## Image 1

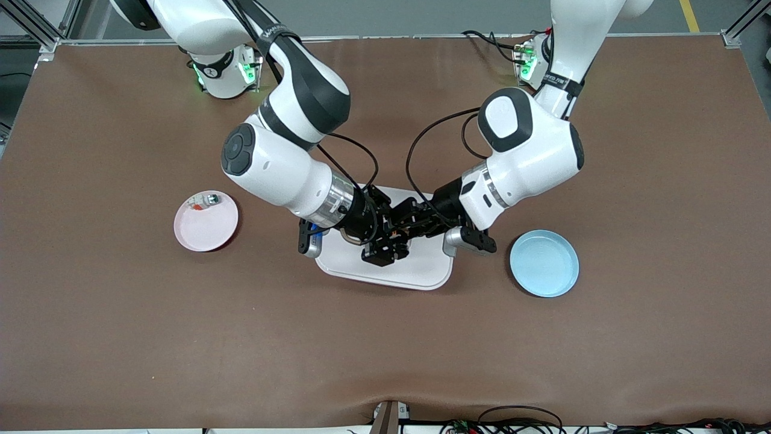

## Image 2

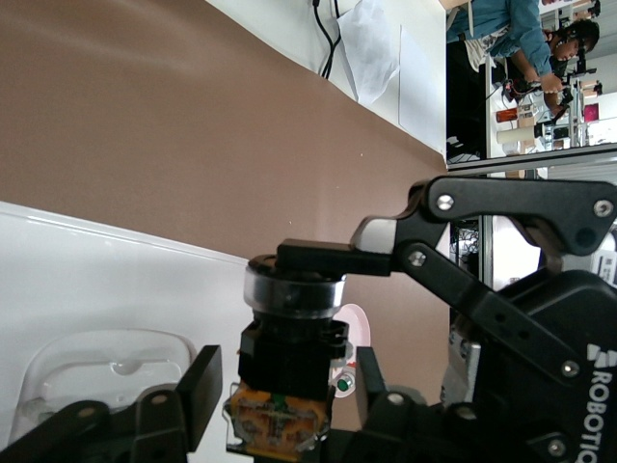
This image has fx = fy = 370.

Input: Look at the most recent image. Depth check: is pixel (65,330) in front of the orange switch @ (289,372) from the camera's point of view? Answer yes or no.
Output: No.
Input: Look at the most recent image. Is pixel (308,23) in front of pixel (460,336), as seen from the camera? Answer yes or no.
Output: No.
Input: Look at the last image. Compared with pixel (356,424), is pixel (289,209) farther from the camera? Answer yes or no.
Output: No.
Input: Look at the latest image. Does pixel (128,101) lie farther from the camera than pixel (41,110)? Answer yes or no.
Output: Yes.
